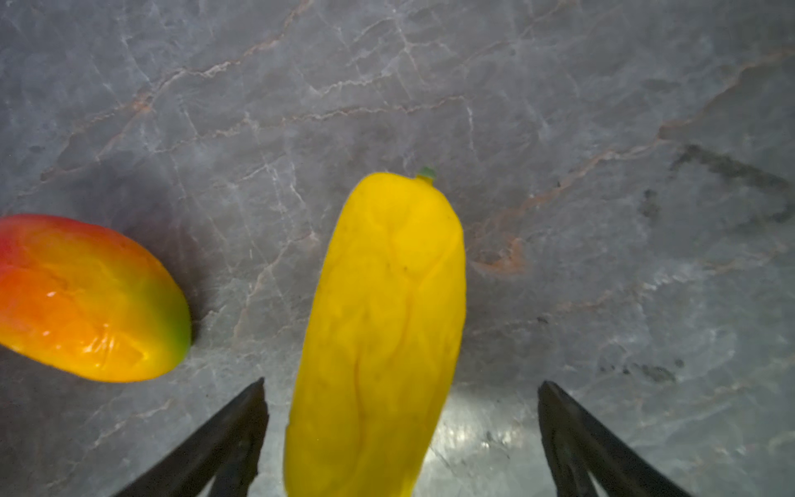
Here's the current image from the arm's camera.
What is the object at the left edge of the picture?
A red, orange and green mango-like fruit
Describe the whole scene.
A long yellow fruit or vegetable lies on a grey, veined surface, with a rounded red, orange and green fruit to its left. Two dark gripper fingers reach in from the bottom, one on each side of the yellow item.
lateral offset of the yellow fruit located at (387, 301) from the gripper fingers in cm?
0.2 cm left.
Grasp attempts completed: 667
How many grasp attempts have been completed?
667 grasp attempts have been completed.
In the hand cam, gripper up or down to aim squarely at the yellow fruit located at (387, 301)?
Up.
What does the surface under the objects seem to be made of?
Grey marble or similar veined stone
